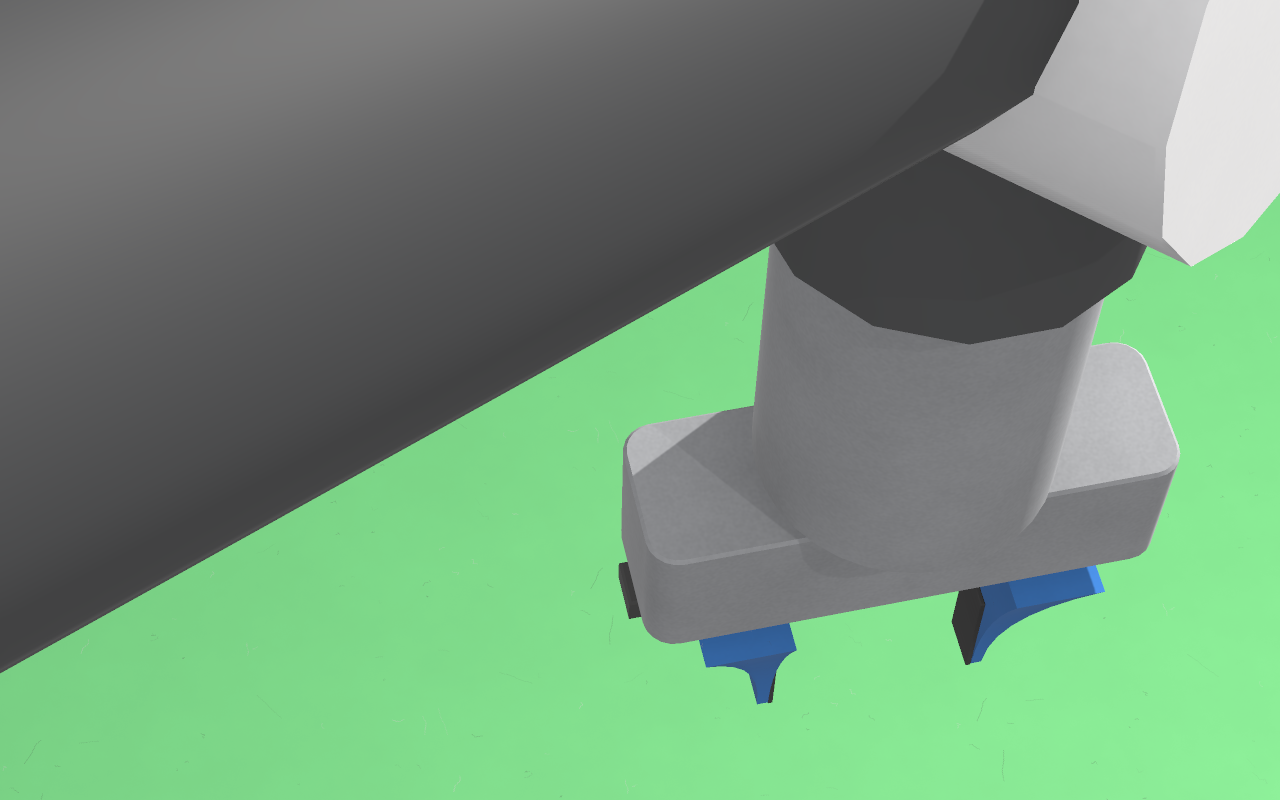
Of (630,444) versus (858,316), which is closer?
(858,316)

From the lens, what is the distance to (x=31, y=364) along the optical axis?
7.49 inches

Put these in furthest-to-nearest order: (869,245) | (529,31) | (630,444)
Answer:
(630,444) > (869,245) > (529,31)

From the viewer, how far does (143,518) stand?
206 millimetres

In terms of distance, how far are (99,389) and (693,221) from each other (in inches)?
2.96

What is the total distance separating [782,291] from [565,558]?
1.505 meters

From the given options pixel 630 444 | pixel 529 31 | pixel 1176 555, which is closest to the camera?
pixel 529 31

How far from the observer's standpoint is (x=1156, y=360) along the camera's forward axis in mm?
2040

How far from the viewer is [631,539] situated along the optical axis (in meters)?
0.477

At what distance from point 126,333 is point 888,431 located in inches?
9.18

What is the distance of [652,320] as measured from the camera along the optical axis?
2.068 metres

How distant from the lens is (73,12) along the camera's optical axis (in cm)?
20.2

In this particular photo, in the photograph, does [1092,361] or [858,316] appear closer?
[858,316]

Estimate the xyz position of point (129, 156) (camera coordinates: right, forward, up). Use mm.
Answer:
(-37, 199, 18)

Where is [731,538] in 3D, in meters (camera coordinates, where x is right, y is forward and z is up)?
(0.015, 0.459, -0.023)

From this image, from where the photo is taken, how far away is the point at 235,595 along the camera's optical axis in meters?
1.889

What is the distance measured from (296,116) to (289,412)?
0.023 m

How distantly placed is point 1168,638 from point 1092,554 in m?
1.413

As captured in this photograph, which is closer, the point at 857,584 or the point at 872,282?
the point at 872,282

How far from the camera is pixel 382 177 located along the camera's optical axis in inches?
8.52

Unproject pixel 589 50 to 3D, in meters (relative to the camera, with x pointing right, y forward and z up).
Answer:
(-0.004, 0.236, 0.030)

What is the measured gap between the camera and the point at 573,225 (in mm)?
237

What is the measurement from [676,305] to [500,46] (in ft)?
6.074
